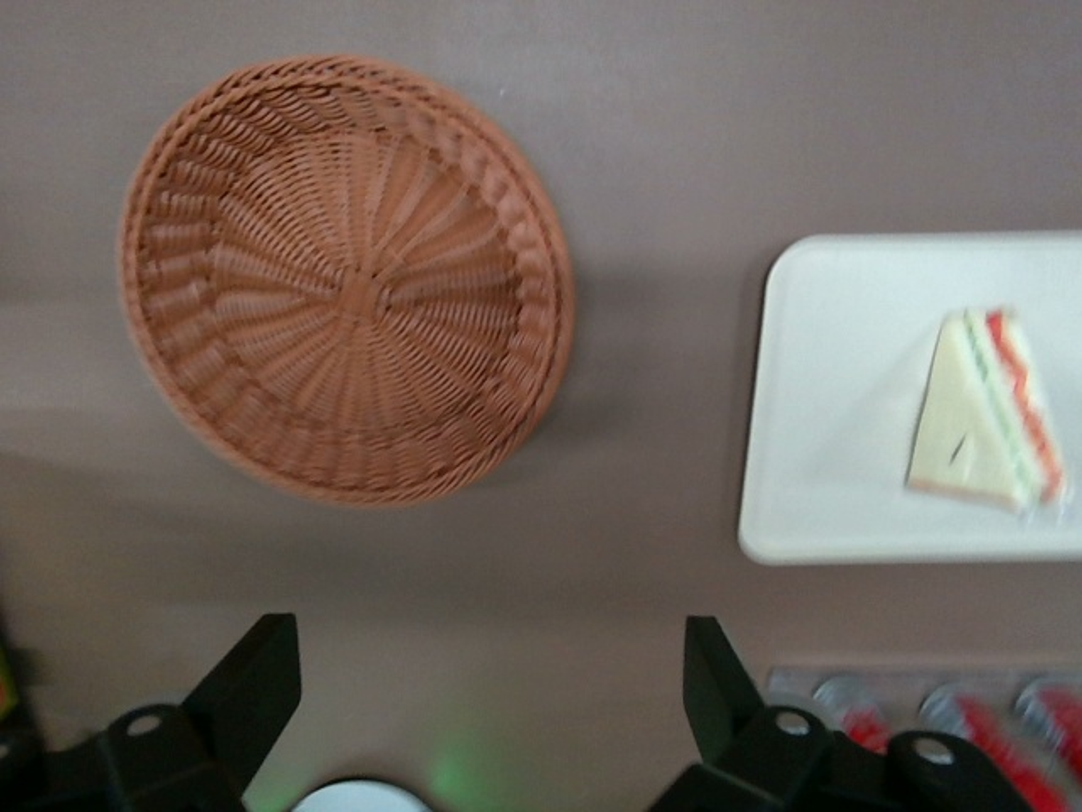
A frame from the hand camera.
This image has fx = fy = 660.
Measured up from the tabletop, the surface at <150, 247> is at 47 mm.
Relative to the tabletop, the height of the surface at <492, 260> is 17 mm.
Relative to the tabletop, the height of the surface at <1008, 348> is 21 mm.
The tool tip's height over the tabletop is 343 mm.
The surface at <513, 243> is 25 mm above the tabletop.
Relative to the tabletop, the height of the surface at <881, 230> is 0 mm.
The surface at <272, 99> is 46 mm above the tabletop.
